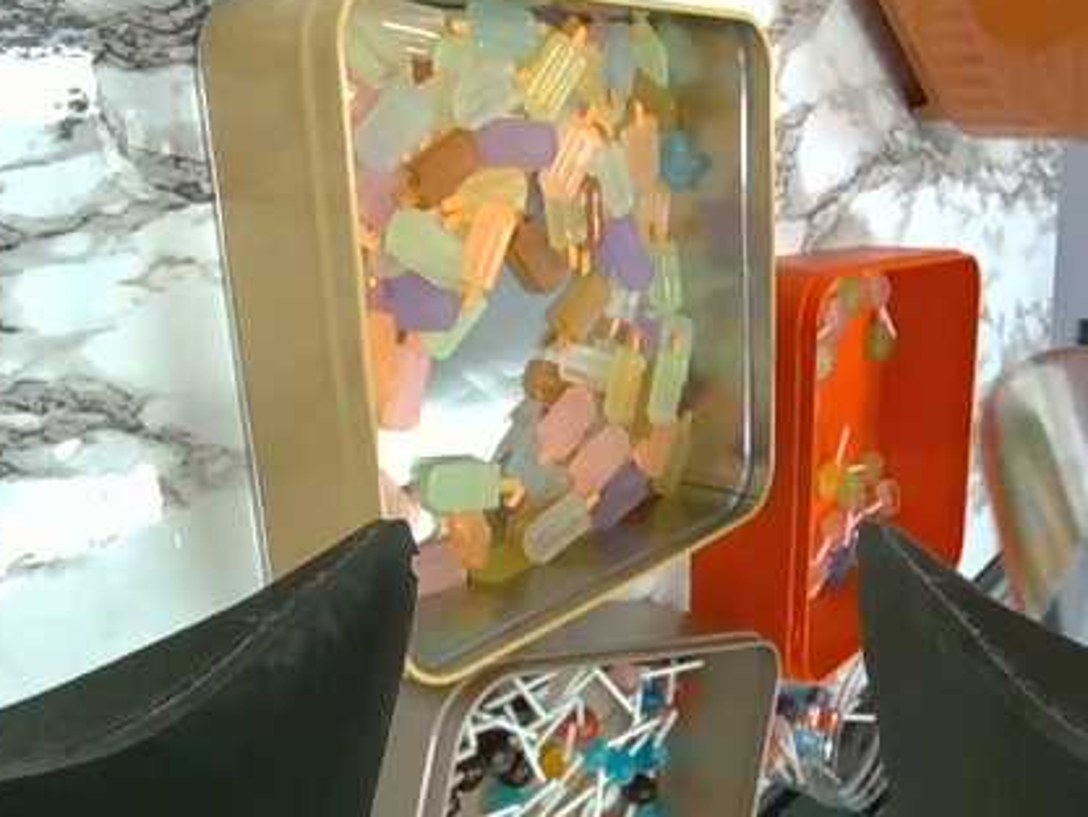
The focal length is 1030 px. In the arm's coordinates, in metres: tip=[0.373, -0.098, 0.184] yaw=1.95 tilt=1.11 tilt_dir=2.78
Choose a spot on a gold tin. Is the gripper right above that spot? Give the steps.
Gold tin: pixel (272, 74)
Spot straight below the gripper: (103, 429)
Gap right in the picture: about 0.029 m
Gap up in the picture: about 0.083 m
Picture right, in the arm's axes = (cos(yaw), sin(yaw)) = (cos(1.95), sin(1.95)) = (-0.370, 0.929)
Picture up, in the arm's axes = (-sin(yaw), cos(yaw)) = (-0.929, -0.370)
Move = gap right * picture right + gap up * picture up = 0.029 * (-0.370, 0.929) + 0.083 * (-0.929, -0.370) = (-0.088, -0.004) m
Target = tip + move = (0.373, -0.098) + (-0.088, -0.004) = (0.285, -0.102) m
Distance to move = sqrt((-0.088)^2 + (-0.004)^2) = 0.088 m
Lined up (within 0.02 m)? 0.088 >= 0.02, so no
